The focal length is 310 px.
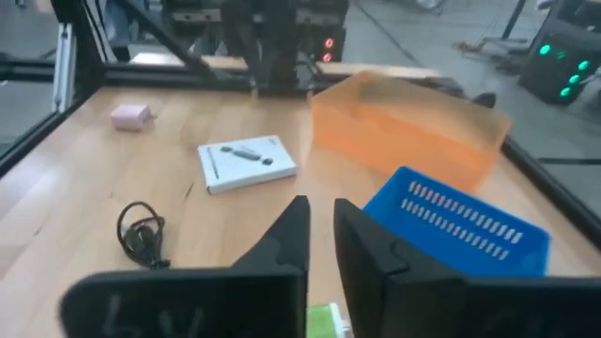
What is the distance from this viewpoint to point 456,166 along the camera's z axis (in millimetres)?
360

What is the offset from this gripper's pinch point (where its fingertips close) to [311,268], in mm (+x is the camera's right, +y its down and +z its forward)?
(1, 81, 197)

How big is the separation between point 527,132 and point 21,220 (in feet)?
9.178

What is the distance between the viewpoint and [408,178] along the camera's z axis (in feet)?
1.152

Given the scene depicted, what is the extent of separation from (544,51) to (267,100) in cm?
339.8

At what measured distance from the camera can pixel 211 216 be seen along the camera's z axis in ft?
1.139

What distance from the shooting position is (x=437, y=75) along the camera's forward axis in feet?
2.366

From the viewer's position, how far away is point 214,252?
1.024ft

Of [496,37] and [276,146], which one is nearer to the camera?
[276,146]

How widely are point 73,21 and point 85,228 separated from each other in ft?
1.279

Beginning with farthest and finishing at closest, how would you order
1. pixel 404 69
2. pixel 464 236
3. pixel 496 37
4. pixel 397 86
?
pixel 496 37 > pixel 404 69 > pixel 397 86 > pixel 464 236

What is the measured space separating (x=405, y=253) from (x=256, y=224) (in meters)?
0.287

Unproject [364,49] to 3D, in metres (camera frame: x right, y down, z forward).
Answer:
(0.718, -1.305, 3.353)

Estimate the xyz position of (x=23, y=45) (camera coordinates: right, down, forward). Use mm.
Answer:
(-2377, -1060, 2632)

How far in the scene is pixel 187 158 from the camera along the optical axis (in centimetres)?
42.7

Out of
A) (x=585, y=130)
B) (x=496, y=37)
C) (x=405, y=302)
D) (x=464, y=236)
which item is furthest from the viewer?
(x=496, y=37)

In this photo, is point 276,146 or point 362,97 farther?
point 362,97

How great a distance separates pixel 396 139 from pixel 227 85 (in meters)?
0.354

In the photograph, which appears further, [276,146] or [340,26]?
[276,146]

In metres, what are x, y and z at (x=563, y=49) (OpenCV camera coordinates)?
(2.290, -1.030, 2.635)

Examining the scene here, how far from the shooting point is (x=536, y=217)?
0.388 m

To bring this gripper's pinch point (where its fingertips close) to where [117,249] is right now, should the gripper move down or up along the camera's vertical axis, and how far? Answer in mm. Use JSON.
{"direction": "down", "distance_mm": 62}

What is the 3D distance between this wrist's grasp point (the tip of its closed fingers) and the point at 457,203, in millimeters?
275

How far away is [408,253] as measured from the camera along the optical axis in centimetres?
6.9

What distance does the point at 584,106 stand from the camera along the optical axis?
8.875 ft

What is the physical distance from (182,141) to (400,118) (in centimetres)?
37.5

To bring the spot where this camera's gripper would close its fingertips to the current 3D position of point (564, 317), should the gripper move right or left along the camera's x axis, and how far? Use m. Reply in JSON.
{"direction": "right", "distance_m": 0.023}
